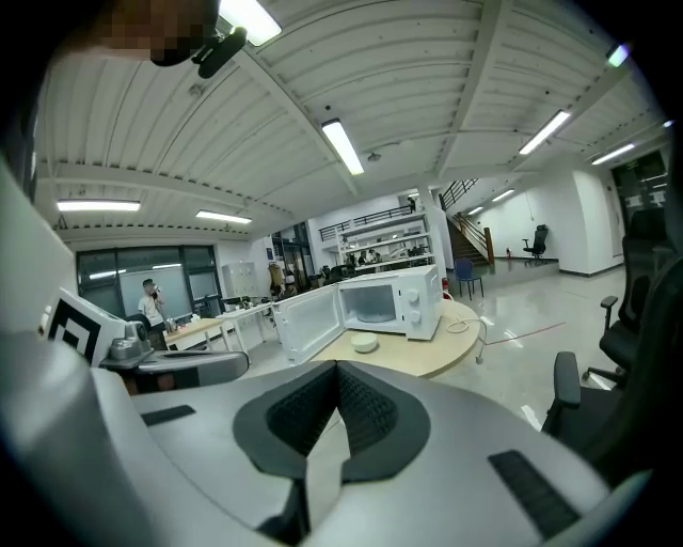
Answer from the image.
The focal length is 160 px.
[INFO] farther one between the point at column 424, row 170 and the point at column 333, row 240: the point at column 333, row 240
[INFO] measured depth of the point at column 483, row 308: 7.3 feet
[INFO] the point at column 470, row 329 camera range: 1.7 feet
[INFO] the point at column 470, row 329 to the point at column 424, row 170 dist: 12.8 feet
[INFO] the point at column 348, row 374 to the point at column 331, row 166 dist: 10.2 feet
